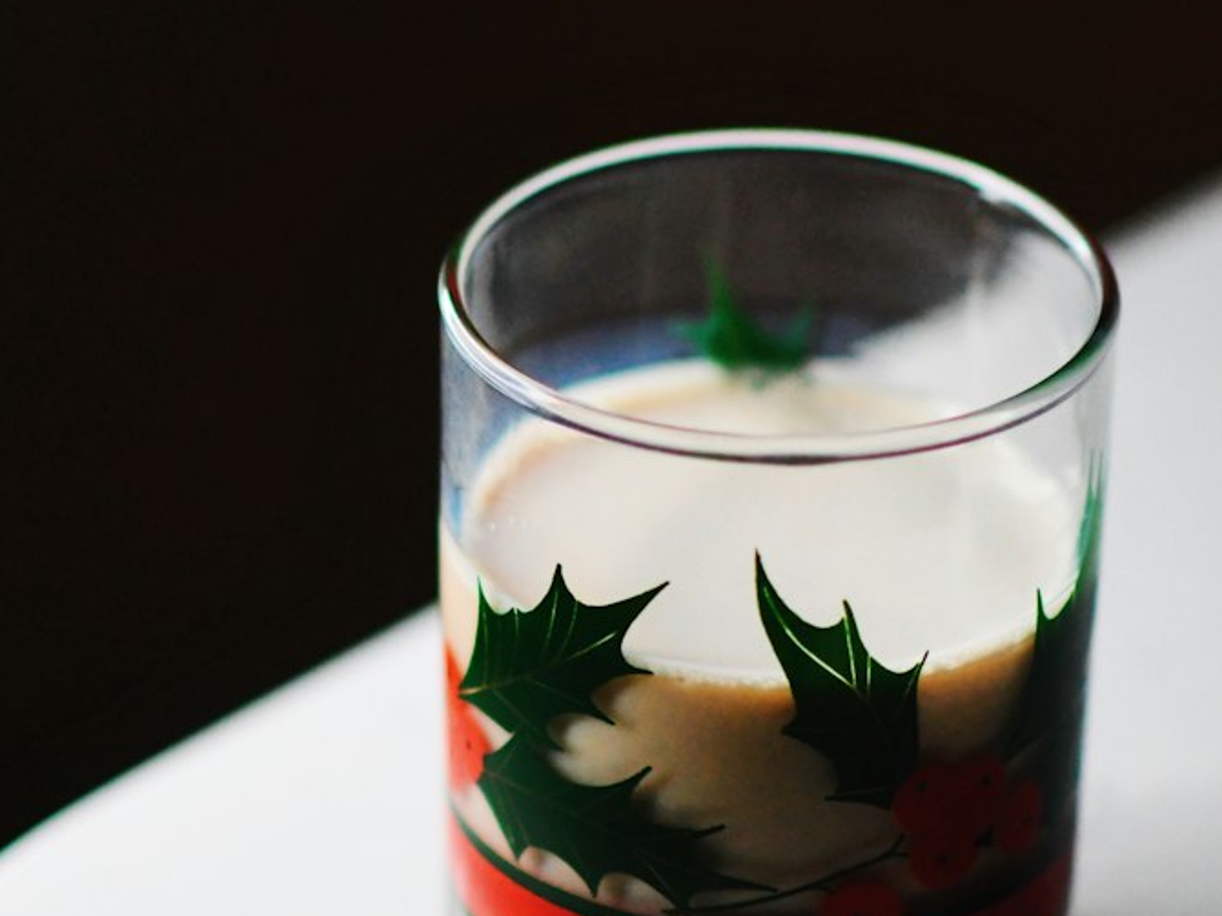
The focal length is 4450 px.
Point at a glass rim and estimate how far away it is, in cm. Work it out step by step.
Location: (784, 443)
Edge pixels: (437, 295), (1117, 314)
Size in the image = √((1117 − 437)² + (314 − 295)²) = 680 px
Real size ≈ 7.4 cm
Distance from the camera = focal length × real size / size in the image = 4450 × 7.4 / 680 = 48.4 cm
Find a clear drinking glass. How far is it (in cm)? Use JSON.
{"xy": [765, 632], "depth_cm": 48.4}
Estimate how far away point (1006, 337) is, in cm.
54.0
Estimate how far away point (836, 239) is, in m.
0.553
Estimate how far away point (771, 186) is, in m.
0.552
